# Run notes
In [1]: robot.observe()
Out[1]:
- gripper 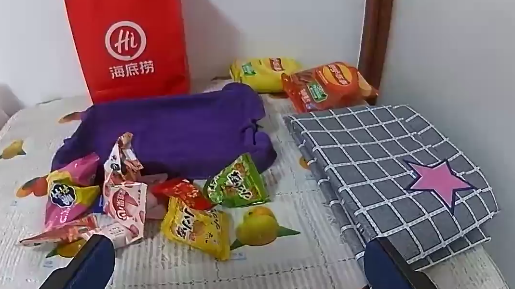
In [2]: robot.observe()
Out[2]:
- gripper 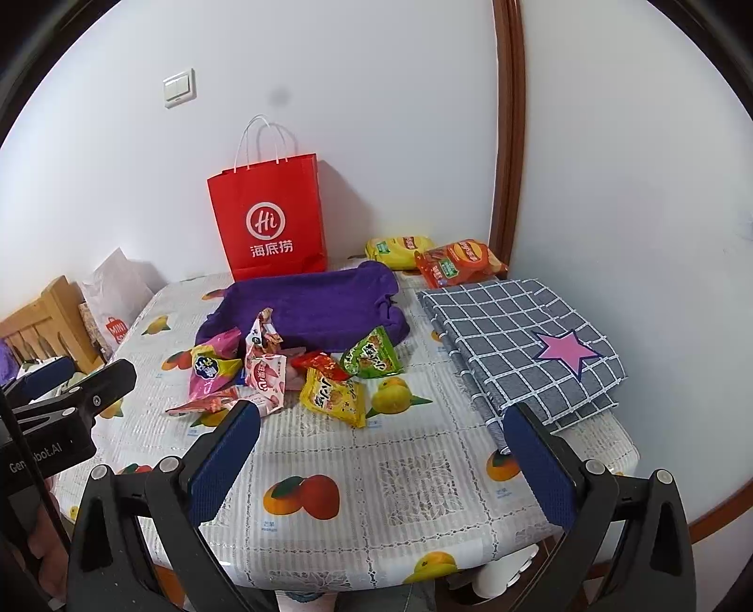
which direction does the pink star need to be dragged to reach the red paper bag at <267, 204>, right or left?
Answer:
left
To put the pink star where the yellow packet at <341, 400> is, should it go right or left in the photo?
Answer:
left
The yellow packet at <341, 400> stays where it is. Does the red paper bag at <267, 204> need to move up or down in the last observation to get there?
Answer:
down
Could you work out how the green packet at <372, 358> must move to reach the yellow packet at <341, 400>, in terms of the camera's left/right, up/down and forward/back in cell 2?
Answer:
left 1.4 in, then down 1.7 in, then back 2.1 in
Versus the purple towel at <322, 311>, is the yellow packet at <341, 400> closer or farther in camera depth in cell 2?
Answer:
closer
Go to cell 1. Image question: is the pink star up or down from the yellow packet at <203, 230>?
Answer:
up
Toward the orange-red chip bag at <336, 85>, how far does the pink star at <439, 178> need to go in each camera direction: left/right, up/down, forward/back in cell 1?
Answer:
left 3.8 in, then up 6.9 in, then forward 8.0 in
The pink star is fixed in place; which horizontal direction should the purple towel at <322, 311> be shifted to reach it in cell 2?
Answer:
right
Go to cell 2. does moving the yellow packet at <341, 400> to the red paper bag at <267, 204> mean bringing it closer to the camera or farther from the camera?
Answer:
farther
